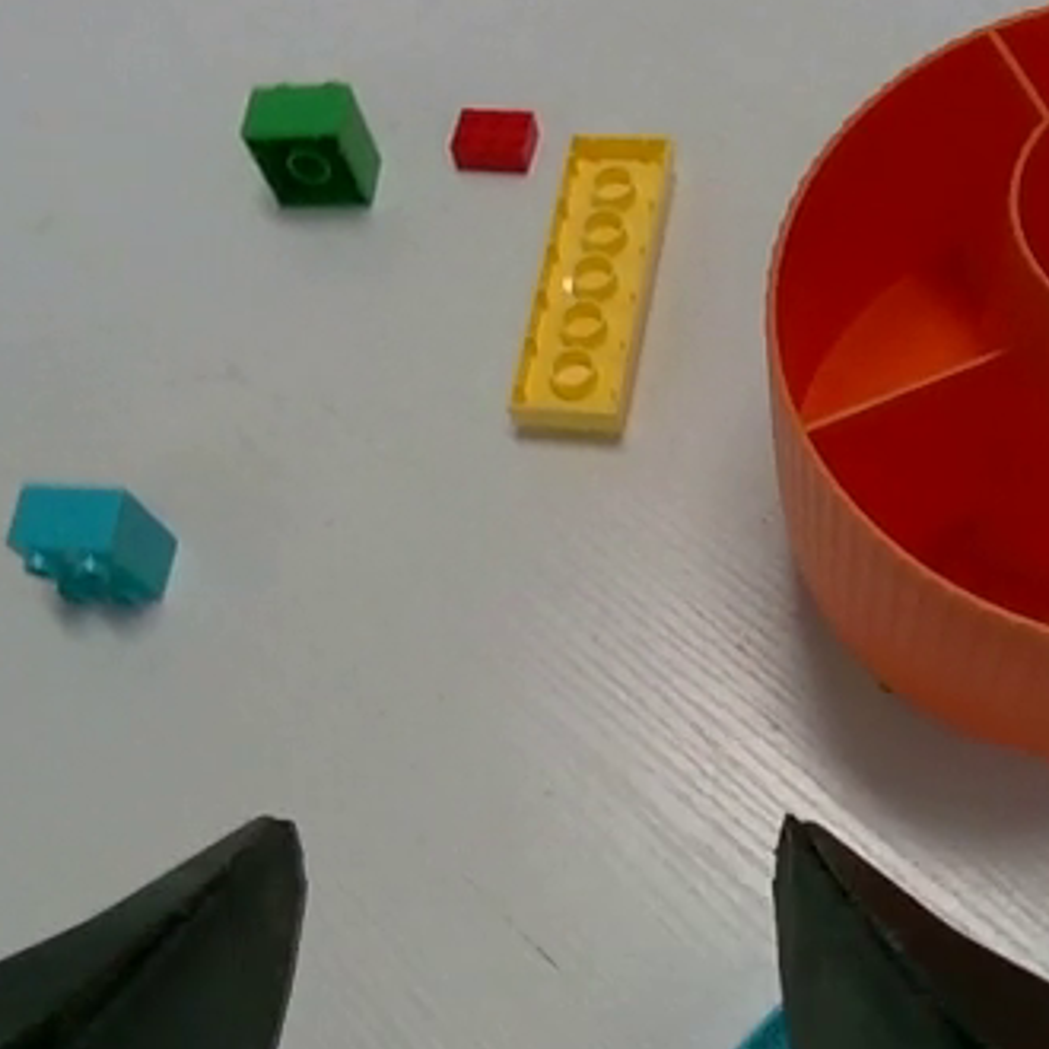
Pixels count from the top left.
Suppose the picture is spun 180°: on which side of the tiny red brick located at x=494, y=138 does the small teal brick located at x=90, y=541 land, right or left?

Right.

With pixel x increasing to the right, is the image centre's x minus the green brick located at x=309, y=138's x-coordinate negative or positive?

Positive.

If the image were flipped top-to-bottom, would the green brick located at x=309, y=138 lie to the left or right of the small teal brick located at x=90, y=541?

Right.

